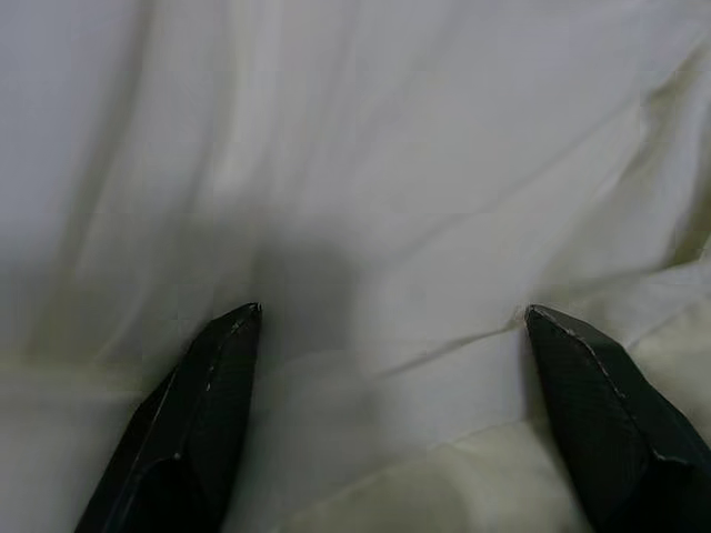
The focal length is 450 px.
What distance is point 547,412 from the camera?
0.314ft

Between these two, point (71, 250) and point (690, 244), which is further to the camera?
point (690, 244)

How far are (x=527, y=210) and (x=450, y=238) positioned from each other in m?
0.025

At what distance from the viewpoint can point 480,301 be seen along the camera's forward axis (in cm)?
10.9

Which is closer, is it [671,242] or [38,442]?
[38,442]

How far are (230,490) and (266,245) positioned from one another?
0.049m

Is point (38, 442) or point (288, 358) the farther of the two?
point (288, 358)

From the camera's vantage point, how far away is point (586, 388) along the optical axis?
83 millimetres

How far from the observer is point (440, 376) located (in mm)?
101

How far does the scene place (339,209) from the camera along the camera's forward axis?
10.8 cm

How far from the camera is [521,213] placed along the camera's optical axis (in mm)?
121

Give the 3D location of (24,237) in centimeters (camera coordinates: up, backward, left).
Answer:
(0.4, -7.5, 5.6)

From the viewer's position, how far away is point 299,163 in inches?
4.06

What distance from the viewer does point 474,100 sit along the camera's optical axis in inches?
4.68

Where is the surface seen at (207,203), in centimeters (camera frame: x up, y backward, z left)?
(1.0, -8.5, 2.9)

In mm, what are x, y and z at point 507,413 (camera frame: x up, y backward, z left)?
(-34, -99, -32)

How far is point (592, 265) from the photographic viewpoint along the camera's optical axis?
117mm

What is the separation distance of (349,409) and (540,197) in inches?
3.00

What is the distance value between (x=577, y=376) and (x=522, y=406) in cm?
1.8

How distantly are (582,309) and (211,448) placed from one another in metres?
0.091

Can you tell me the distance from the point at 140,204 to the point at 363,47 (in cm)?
6.3
